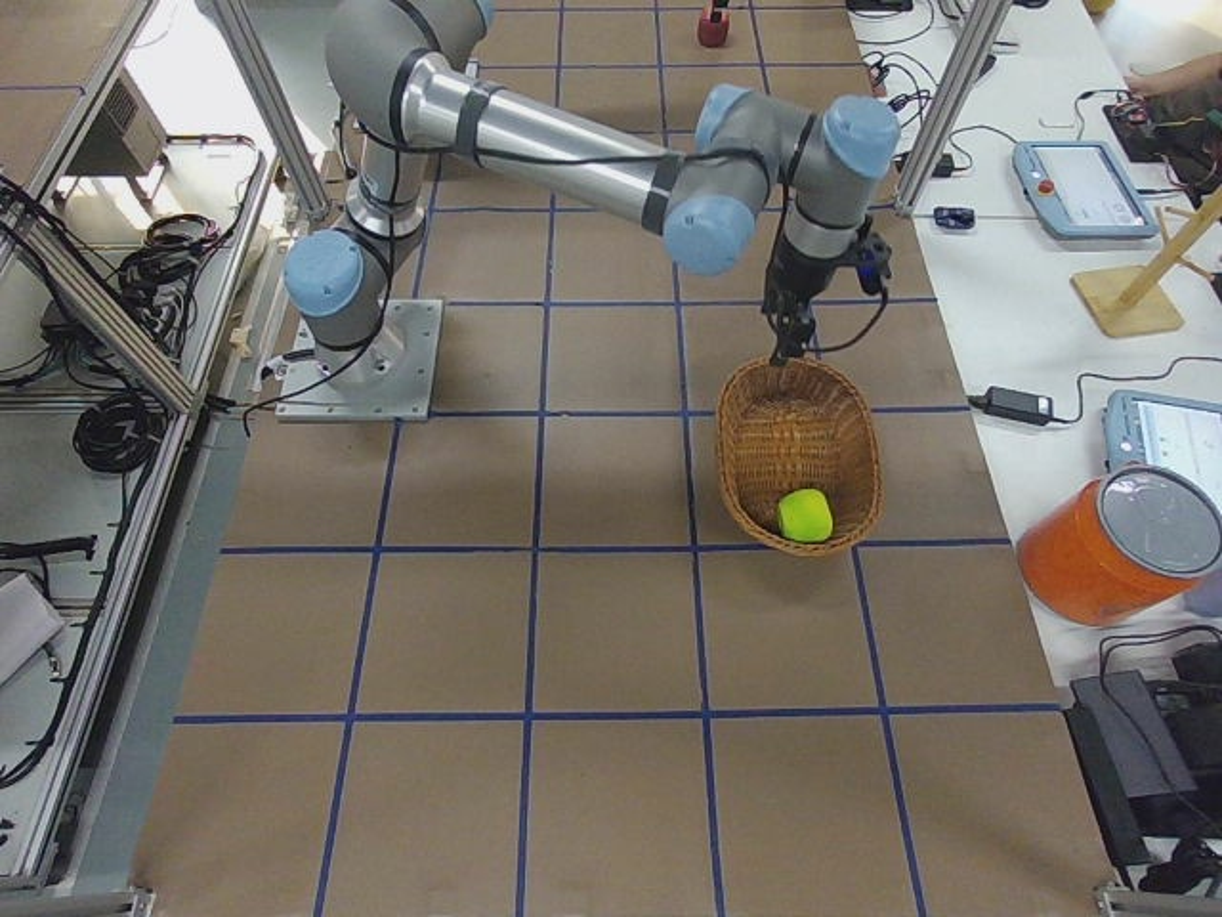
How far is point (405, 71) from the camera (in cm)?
66.7
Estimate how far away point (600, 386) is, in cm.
121.0
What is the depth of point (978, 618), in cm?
100.4
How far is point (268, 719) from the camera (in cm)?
94.7
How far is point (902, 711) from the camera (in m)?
0.942
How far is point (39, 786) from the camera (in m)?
1.504
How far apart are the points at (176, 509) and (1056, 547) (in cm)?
205.7
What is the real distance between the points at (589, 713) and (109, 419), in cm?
173.7
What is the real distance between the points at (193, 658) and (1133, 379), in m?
1.636
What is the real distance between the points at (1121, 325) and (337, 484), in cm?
146.1
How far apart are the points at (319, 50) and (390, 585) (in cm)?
68.6
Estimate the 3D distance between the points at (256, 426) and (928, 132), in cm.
127.5
